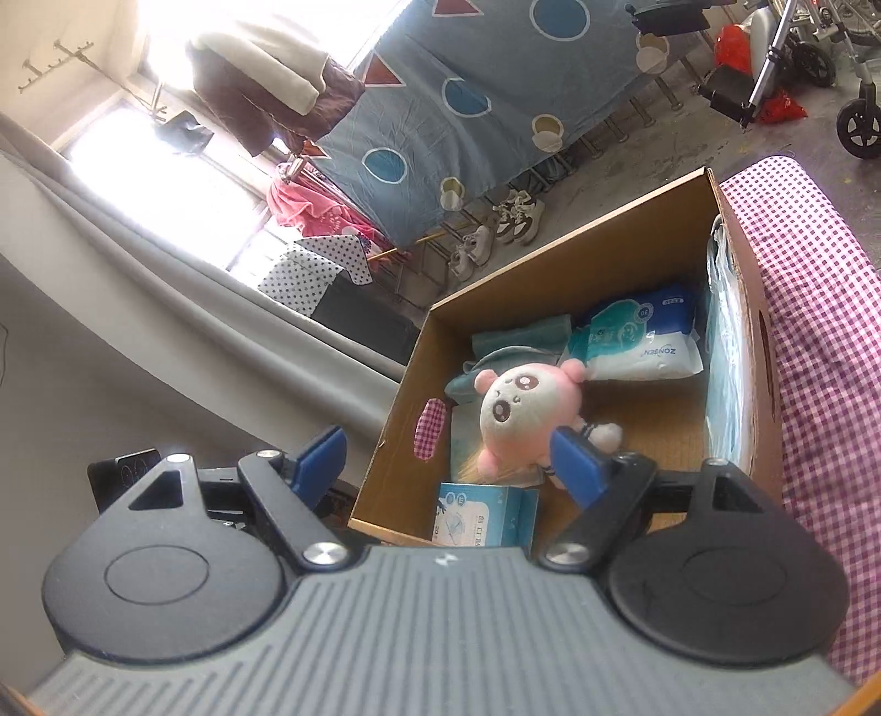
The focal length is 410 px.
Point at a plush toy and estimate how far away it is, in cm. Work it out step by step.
Location: (533, 399)
Edge pixels: (480, 425), (584, 422)
Span in the image = √((584 − 480)² + (425 − 422)²) = 104 px
Physical span ≈ 10.2 cm
Depth = focal length × physical span ÷ span in the image = 410 × 10.2 ÷ 104 = 40.2 cm
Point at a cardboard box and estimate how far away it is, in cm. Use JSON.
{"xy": [647, 244], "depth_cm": 33.4}
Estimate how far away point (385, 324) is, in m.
1.920
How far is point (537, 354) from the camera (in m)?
0.445
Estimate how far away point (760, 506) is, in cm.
6.5
